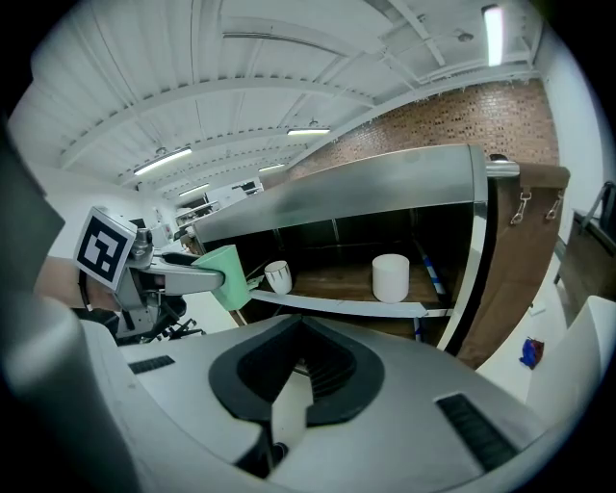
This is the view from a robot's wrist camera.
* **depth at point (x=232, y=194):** 17.2 inches
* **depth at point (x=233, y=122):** 86.1 inches
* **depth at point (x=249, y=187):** 210.3 inches
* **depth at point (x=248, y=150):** 145.1 inches
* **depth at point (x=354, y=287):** 15.5 inches
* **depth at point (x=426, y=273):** 13.3 inches
